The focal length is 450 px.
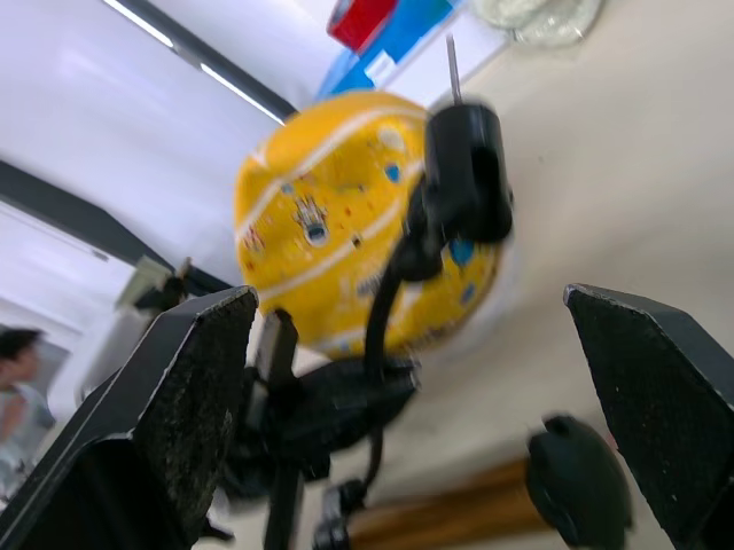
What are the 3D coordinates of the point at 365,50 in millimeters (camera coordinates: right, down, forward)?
(0, -258, 527)

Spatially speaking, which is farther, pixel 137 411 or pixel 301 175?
pixel 301 175

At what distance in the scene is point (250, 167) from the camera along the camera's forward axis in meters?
0.28

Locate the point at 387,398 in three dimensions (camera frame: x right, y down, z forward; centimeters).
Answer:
(0.8, 4.8, 17.4)

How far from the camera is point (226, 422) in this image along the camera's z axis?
8.2cm

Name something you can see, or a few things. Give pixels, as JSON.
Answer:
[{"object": "needle", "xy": [452, 65]}]

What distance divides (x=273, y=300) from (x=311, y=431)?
0.14 meters

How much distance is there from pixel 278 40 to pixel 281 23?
43 millimetres

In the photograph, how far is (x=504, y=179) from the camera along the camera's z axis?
4.60 inches

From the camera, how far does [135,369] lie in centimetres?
6.3

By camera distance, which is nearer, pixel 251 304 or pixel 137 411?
pixel 137 411

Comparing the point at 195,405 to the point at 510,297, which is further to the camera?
the point at 510,297

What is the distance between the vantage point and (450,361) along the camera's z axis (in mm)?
291

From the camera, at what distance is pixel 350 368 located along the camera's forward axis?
19.2cm

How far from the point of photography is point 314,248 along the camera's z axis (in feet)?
0.99

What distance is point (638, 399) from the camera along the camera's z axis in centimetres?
7.7

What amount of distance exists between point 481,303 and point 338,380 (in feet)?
0.35

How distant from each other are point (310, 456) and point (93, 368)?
3.67 inches
